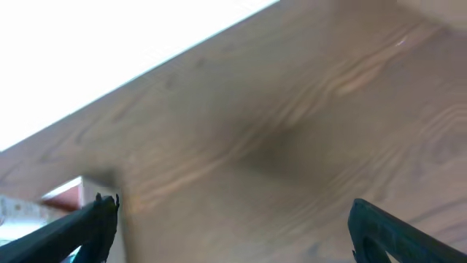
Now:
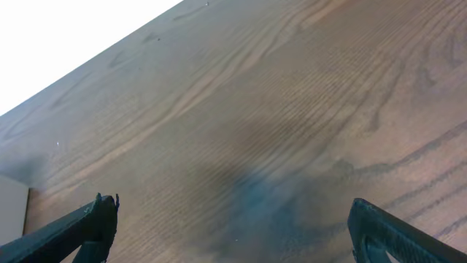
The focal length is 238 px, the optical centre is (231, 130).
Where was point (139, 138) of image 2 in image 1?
[203, 169]
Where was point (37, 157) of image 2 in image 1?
[115, 167]
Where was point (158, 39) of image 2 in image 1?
[209, 69]
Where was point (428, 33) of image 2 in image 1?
[428, 130]
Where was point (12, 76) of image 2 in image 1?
[80, 85]
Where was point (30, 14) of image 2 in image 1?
[102, 37]
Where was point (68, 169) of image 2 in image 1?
[146, 185]
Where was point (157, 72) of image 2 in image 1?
[212, 107]
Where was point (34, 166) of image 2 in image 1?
[114, 176]
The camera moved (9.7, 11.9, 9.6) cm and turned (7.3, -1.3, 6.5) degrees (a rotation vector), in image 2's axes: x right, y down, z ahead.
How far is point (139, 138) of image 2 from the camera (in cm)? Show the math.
Match in image 1: (203, 169)
Lens distortion: small
Without the rotation = (203, 169) rotated by (-7.3, 1.3, -6.5) degrees = (214, 204)
Shift in x = 214 - 139 = 75 px
Pixels from centre = 214 - 231 = -17 px
Depth = (focal length · move right - pixels from centre · move ahead) / shift = (238 · 9.7 - (-17) · 9.6) / 75 = (2308.6 - (-163.2)) / 75 = 2471.8 / 75 = 33.0 cm
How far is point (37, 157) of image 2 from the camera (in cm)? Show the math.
Match in image 1: (115, 167)
Lens distortion: small
Without the rotation = (115, 167) rotated by (-7.3, 1.3, -6.5) degrees = (125, 211)
Shift in x = 125 - 37 = 88 px
Pixels from centre = 125 - 231 = -106 px
Depth = (focal length · move right - pixels from centre · move ahead) / shift = (238 · 9.7 - (-106) · 9.6) / 88 = (2308.6 - (-1017.6)) / 88 = 3326.2 / 88 = 37.8 cm
